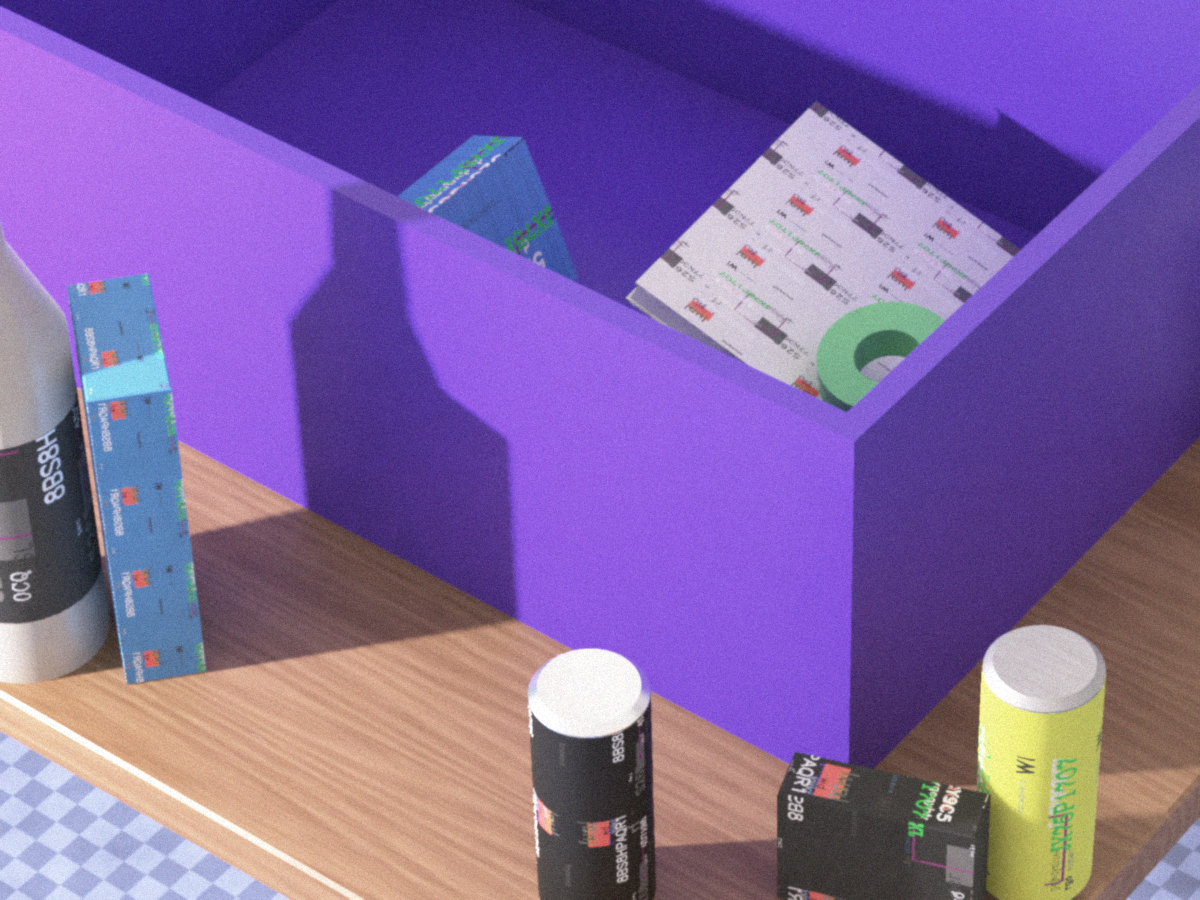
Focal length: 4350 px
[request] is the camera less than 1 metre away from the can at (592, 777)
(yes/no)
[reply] No.
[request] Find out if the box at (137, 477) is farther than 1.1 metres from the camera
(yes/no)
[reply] Yes.
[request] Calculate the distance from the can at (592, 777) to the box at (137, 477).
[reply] 0.27 metres.
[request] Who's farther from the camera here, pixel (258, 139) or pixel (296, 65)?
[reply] Pixel (296, 65).
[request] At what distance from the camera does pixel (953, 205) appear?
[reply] 2.20 metres.
